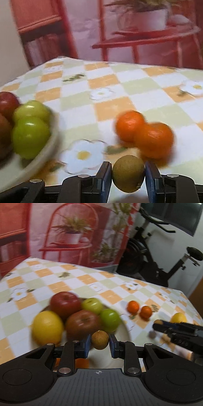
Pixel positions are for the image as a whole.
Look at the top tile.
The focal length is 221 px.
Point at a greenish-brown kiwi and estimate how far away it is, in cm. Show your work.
Pixel: (128, 171)
Edges: (128, 155), (128, 193)
Size in the image = 193 - 155 = 38 px
Real size ≈ 2.5 cm
Distance = focal length × real size / size in the image = 221 × 2.5 / 38 = 14.5 cm
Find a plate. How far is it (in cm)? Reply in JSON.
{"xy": [44, 153], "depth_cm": 21.0}
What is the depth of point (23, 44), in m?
0.767
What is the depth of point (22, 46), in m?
0.770
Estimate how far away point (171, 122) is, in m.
0.264
